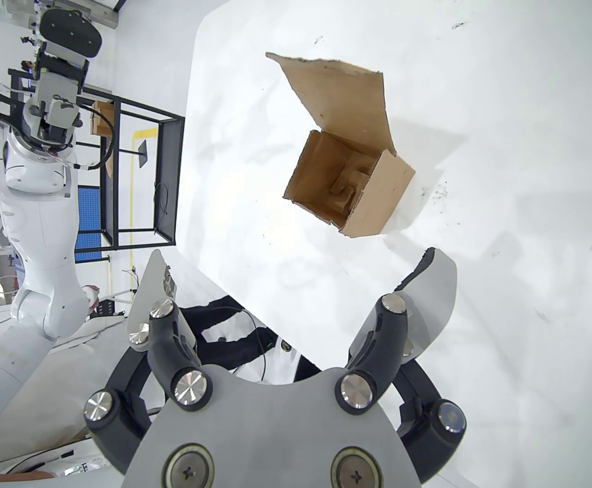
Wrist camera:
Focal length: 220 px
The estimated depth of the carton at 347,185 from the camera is 266 millimetres.
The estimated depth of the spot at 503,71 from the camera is 171 millimetres.
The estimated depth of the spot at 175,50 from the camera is 1707 millimetres.
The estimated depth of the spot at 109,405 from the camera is 65 millimetres.
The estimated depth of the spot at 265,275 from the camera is 400 millimetres.
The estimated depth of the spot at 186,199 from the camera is 575 millimetres.
